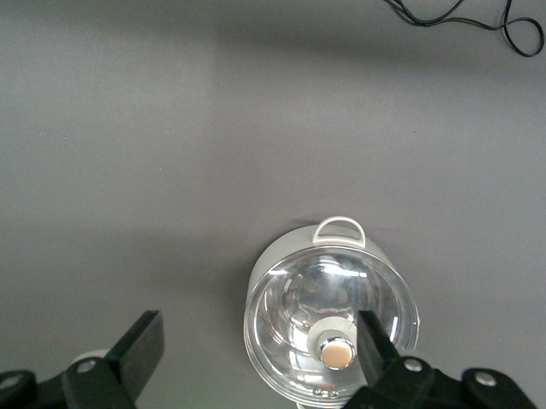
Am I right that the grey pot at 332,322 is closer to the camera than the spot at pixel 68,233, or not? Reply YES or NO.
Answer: YES.
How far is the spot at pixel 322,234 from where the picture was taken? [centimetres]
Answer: 46.5 centimetres.
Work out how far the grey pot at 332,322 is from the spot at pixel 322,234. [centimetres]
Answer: 11.8 centimetres.
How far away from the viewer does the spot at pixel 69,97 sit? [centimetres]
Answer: 53.7 centimetres.
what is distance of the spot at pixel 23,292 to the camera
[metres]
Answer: 0.590 metres.
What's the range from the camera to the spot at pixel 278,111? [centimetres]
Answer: 53.8 centimetres.
